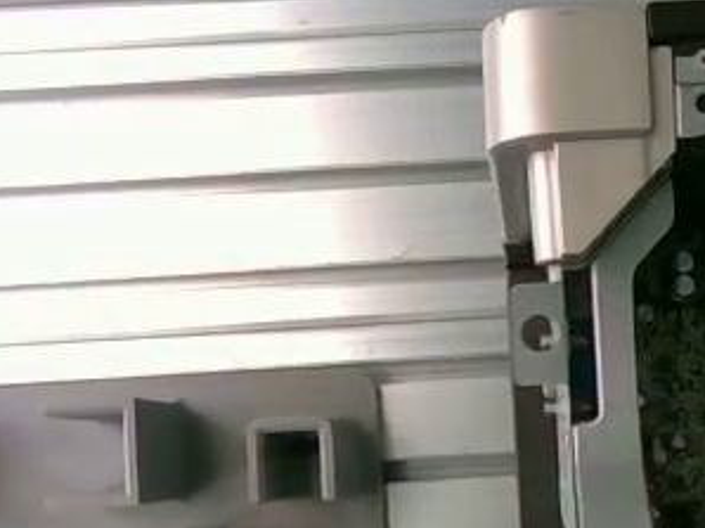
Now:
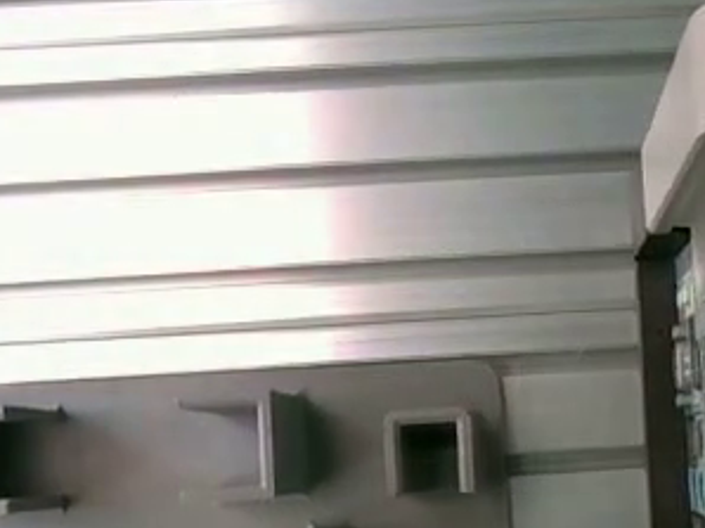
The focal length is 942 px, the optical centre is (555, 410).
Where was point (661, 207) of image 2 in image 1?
[503, 218]
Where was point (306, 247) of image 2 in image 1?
[191, 256]
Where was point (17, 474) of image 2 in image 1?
out of view
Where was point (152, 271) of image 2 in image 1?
[36, 280]
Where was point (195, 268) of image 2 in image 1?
[77, 278]
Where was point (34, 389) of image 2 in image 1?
out of view
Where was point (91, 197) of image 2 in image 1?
out of view
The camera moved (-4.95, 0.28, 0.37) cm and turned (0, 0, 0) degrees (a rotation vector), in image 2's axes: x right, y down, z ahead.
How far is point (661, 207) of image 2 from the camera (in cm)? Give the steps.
Same point in image 1: (503, 218)
Lens distortion: small
Corrected for the turn = (503, 218) rotated by (0, 0, 0) degrees = (503, 218)
Shift in x = 503 - 661 = -158 px
Pixels from centre = 503 - 555 = -52 px
Depth = (focal length · move right - pixels from centre · move ahead) / shift = (942 · (-4.95) - (-52) · 0.37) / (-158) = (-4662.9 - (-19.24)) / (-158) = -4643.66 / (-158) = 29.4 cm
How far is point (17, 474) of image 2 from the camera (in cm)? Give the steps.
Same point in image 1: out of view, so can't triangulate
Depth ≈ 36.3 cm
